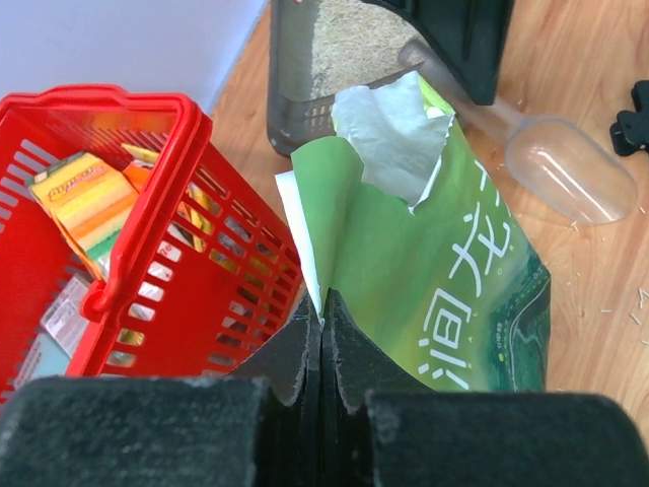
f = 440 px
Is the point at x=429, y=58 more distant from the camera than 18 centimeters?
Yes.
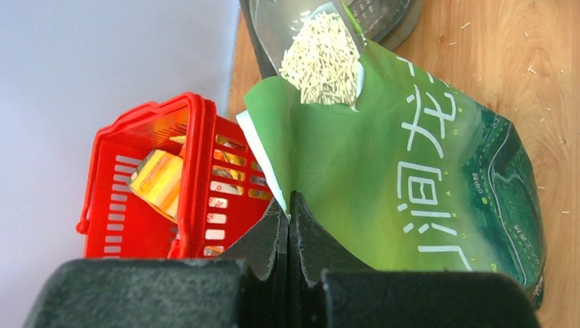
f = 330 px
Is the point at x=48, y=61 more distant from the camera than 27 centimeters?
Yes.
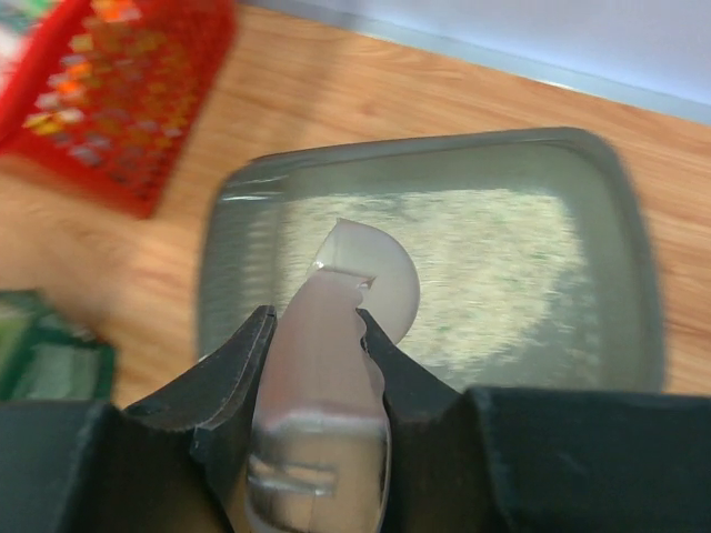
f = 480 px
Is the point at x=307, y=413 more distant from the camera than 4 centimeters?
Yes.
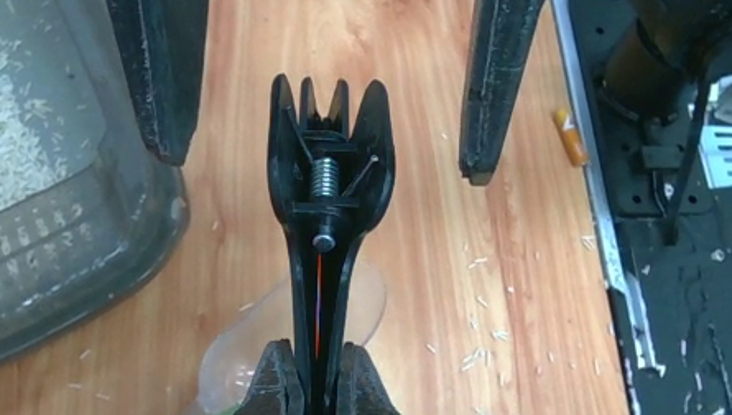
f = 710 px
Is the point at x=400, y=382 more distant from the camera than 24 centimeters?
Yes.
